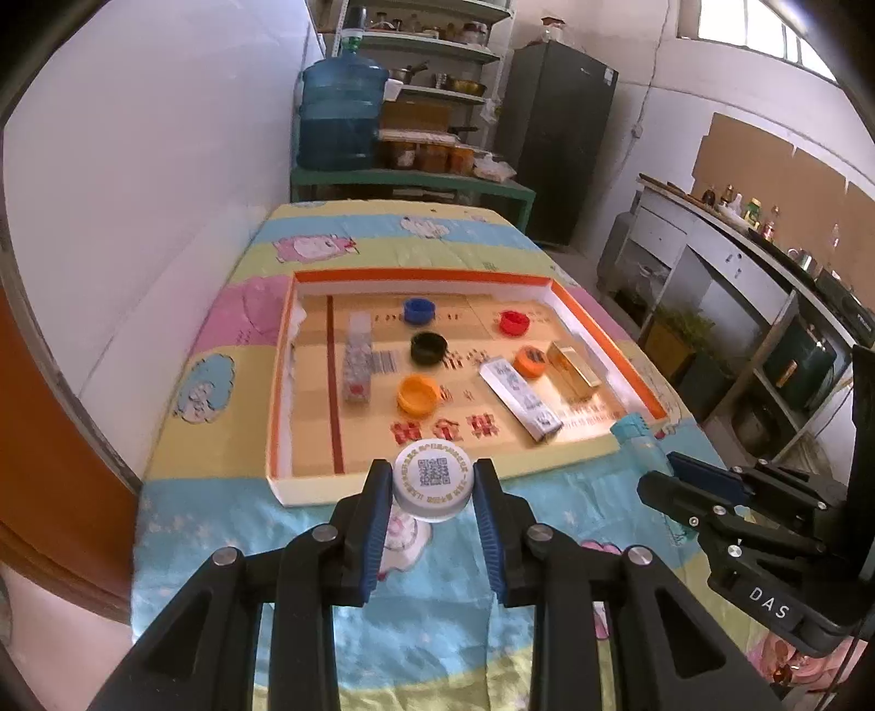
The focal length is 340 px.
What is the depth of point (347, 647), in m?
0.12
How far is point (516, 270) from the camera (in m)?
0.46
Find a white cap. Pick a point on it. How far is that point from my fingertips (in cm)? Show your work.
Where the fingertips would meet: pixel (432, 469), depth ~ 13.1 cm
White cap: pixel (432, 475), depth ~ 11.3 cm
Ahead = object depth - fingertip depth = 11.3 - 13.1 = -1.8 cm
Right of the fingertips ~ 0.0 cm
Down from the fingertips ~ -0.3 cm
Distance = sqrt(ahead**2 + right**2 + down**2) = sqrt((-1.8)**2 + 0.0**2 + (-0.3)**2) = 1.8 cm
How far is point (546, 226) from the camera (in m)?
2.05
